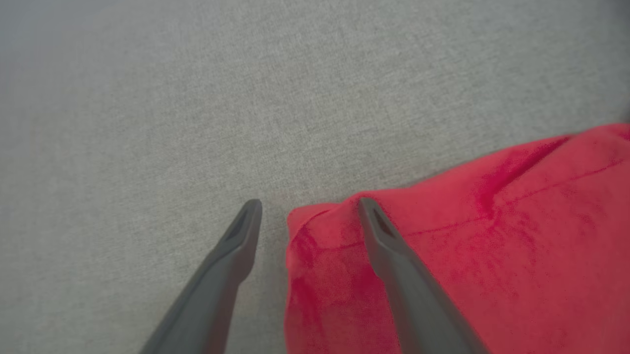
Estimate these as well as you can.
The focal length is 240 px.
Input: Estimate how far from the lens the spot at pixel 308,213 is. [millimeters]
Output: Estimated at 112mm.
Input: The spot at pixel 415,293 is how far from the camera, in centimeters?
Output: Close to 6.2cm.
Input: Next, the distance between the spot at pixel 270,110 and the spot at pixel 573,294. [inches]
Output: Roughly 6.2in.
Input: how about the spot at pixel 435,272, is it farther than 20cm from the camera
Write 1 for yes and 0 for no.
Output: 0
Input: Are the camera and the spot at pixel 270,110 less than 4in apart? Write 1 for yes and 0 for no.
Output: 0
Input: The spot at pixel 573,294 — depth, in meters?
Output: Somewhere near 0.091m.
